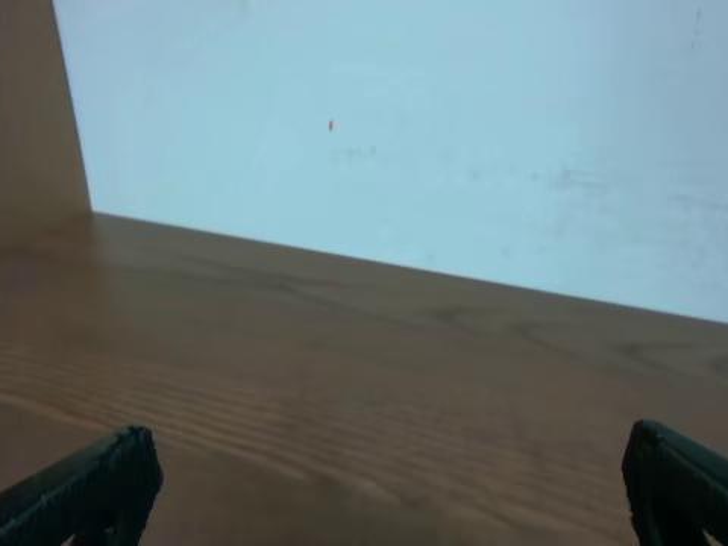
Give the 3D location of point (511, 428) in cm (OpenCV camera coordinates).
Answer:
(12.3, 12.8, 40.2)

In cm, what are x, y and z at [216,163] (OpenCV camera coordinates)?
(-19.4, -14.5, 65.7)

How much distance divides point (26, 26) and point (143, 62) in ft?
0.43

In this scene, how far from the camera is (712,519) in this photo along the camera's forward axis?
0.07 meters

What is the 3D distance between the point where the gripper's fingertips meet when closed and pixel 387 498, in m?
0.27

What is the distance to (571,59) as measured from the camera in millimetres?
505

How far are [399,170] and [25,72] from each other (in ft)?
1.52

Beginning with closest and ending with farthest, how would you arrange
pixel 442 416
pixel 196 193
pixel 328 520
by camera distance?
pixel 328 520 < pixel 442 416 < pixel 196 193

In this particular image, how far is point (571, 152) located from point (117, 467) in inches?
22.06

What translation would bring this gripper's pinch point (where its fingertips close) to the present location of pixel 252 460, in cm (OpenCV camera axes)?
(-8.2, 10.1, 26.0)

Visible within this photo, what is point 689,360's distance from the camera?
510 millimetres

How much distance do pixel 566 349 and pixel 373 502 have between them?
0.28 m

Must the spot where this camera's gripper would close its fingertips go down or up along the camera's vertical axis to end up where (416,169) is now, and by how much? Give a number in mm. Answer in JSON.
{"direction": "up", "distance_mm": 160}

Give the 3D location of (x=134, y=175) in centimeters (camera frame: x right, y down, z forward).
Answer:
(-31.9, -13.6, 69.5)

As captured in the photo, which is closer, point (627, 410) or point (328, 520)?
point (328, 520)

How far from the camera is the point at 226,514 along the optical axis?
0.32 metres

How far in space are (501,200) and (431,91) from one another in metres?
0.15

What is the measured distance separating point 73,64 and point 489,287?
60.9 cm

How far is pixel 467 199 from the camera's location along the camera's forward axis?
1.952 feet

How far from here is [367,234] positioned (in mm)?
649

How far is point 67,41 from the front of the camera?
0.63 meters

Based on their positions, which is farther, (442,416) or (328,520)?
(442,416)

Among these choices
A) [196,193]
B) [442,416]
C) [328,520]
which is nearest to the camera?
[328,520]

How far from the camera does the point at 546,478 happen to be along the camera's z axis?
0.36 m

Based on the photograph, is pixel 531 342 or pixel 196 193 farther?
pixel 196 193

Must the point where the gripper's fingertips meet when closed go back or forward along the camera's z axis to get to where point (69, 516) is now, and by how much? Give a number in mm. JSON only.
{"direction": "back", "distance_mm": 25}

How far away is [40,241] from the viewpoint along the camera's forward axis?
63.6 centimetres
